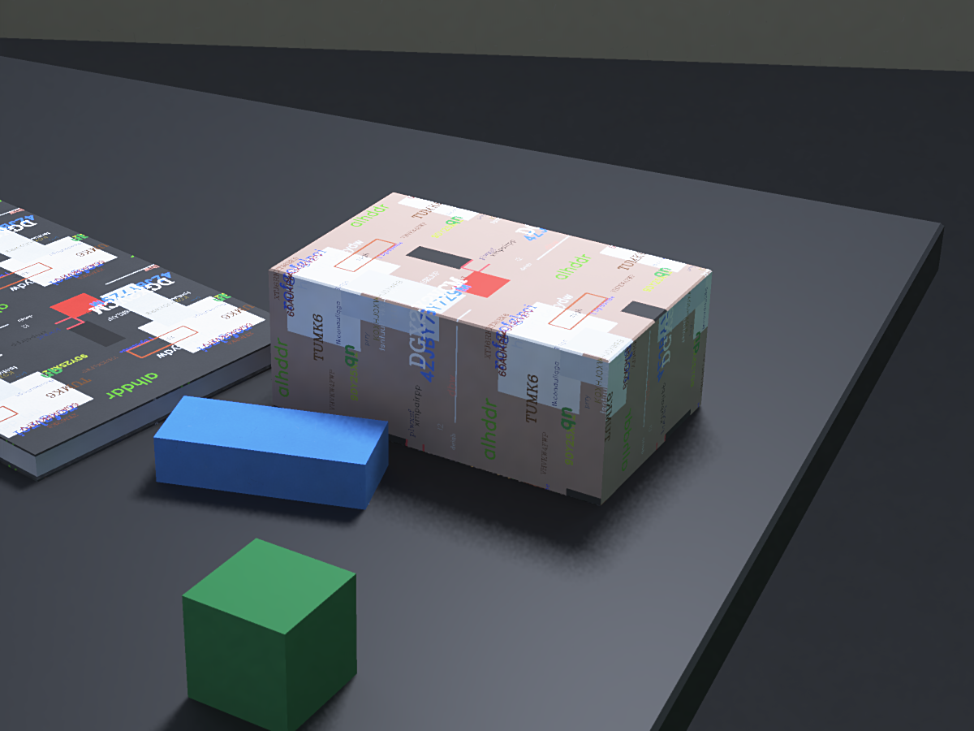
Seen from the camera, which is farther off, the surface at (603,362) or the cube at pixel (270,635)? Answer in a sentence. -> The surface at (603,362) is the farther one.
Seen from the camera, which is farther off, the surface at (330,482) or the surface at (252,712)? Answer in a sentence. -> The surface at (330,482) is the farther one.
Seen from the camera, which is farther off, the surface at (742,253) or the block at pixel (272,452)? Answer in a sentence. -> The surface at (742,253) is the farther one.
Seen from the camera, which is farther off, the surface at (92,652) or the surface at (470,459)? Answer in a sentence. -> The surface at (470,459) is the farther one.
